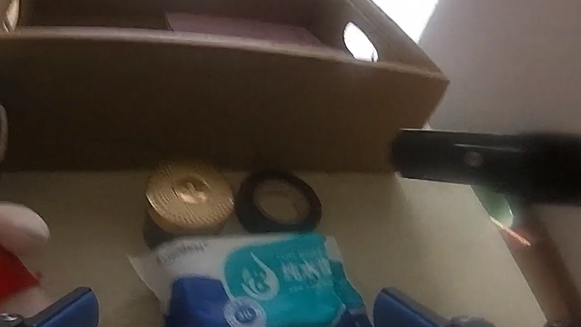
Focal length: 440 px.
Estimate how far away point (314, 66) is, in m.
0.310
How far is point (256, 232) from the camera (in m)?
0.323
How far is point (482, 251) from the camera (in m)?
0.370
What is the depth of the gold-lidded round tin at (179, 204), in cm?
28.1
